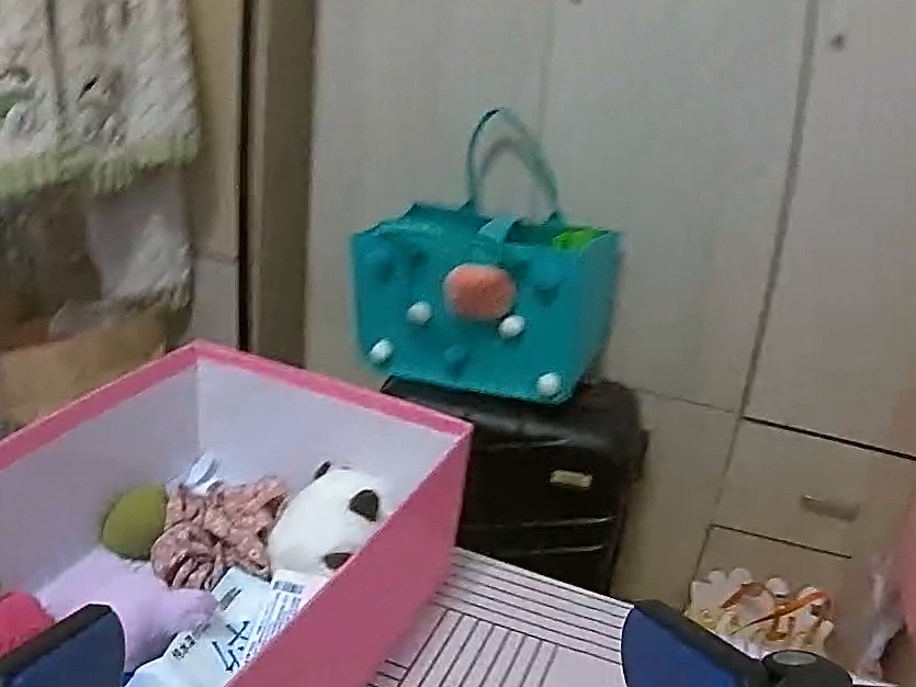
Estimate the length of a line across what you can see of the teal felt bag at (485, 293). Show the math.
Physical span ≈ 30.7 cm
Endpoints: (397, 377), (564, 220)
Apparent span = √((564 - 397)² + (377 - 220)²) = 229 px
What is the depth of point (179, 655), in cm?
37.2
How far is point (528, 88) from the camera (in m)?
1.01
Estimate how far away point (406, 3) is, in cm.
102.4
